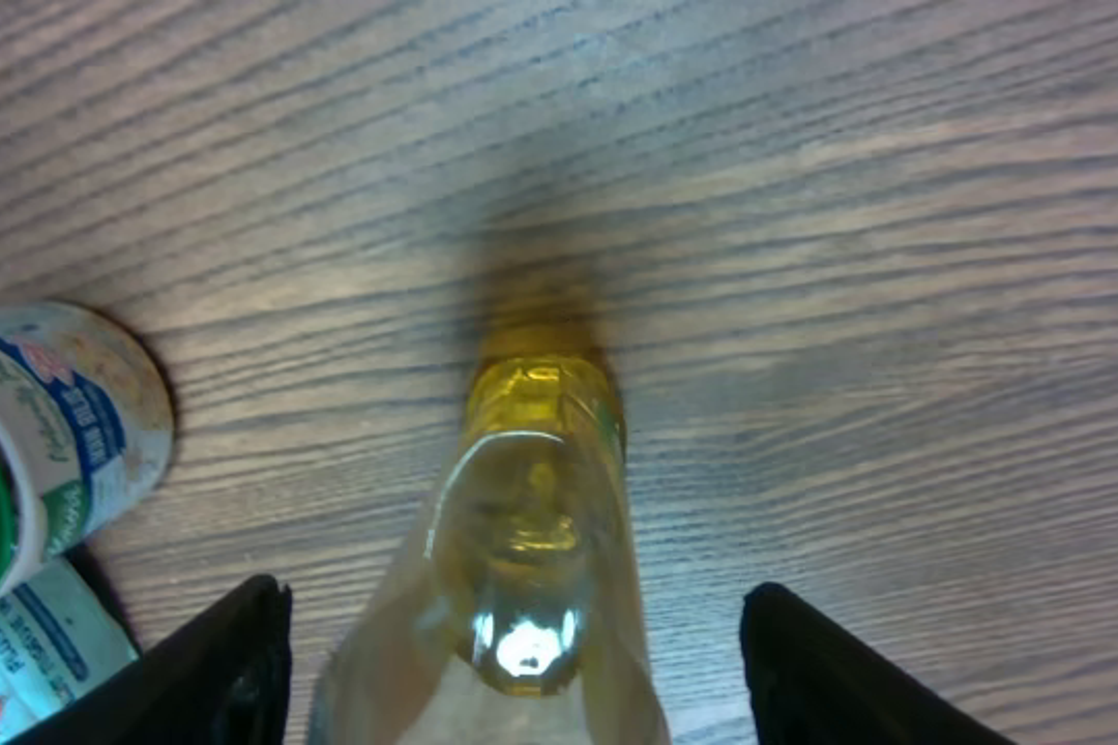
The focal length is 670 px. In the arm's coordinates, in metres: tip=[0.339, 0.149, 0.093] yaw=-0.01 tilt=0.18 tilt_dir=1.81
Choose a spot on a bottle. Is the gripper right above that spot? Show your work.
Bottle: pixel (23, 394)
Going straight down, the gripper lands at: (551, 401)
Gap right in the picture ≈ -0.119 m
Gap up in the picture ≈ 0.013 m
Picture right, in the arm's axes = (cos(yaw), sin(yaw)) = (cos(-0.01), sin(-0.01)) = (1.000, -0.010)
Picture up, in the arm's axes = (-sin(yaw), cos(yaw)) = (0.010, 1.000)
Move = gap right * picture right + gap up * picture up = -0.119 * (1.000, -0.010) + 0.013 * (0.010, 1.000) = (-0.119, 0.014) m
New position = tip + move = (0.339, 0.149) + (-0.119, 0.014) = (0.220, 0.163) m
Distance to move = sqrt((-0.119)^2 + 0.014^2) = 0.120 m
Lined up (within 0.02 m)? 0.120 >= 0.02, so no
